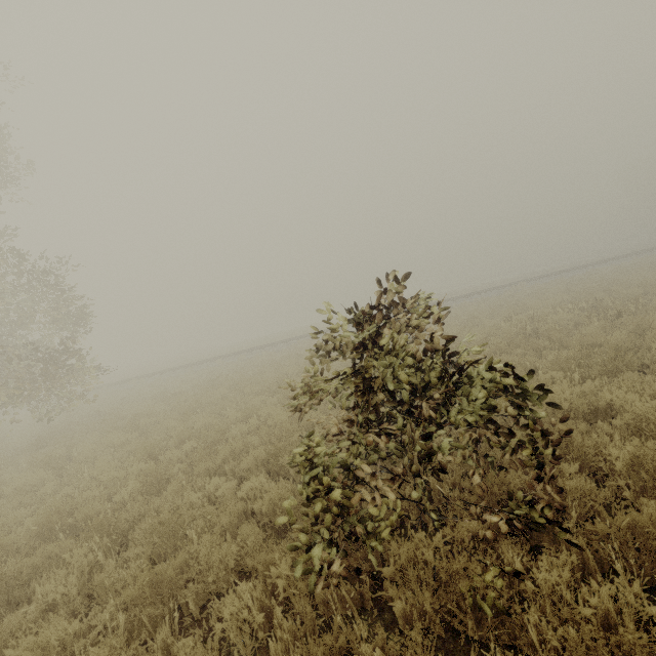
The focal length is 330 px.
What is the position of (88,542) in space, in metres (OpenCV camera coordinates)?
(-3.62, 3.25, 4.96)

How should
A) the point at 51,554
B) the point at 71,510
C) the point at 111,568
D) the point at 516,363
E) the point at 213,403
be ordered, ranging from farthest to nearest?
the point at 213,403, the point at 516,363, the point at 71,510, the point at 51,554, the point at 111,568

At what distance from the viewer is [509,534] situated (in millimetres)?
3393

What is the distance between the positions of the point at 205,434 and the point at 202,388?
27.1 ft

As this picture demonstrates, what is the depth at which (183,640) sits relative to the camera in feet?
10.3

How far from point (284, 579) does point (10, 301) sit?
16555mm

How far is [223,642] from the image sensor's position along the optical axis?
3314mm

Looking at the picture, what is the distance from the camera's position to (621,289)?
15.2 meters

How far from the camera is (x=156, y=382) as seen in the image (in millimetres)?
23453

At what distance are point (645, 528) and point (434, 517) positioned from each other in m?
1.76

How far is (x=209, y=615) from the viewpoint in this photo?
3521 mm

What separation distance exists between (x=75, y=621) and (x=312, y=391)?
333 centimetres

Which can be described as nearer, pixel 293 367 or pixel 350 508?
pixel 350 508

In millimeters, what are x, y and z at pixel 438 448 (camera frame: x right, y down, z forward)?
(909, 994, 2707)

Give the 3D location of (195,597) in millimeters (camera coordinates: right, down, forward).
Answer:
(-1522, 3084, 3760)

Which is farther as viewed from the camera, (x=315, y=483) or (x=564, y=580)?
(x=315, y=483)

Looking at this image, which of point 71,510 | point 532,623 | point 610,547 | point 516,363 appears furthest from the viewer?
point 516,363

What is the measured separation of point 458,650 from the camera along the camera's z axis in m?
2.73

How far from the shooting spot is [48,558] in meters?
5.29

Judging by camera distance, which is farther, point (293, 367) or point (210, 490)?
point (293, 367)

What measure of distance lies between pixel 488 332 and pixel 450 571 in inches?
440

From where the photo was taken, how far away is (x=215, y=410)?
11.4m
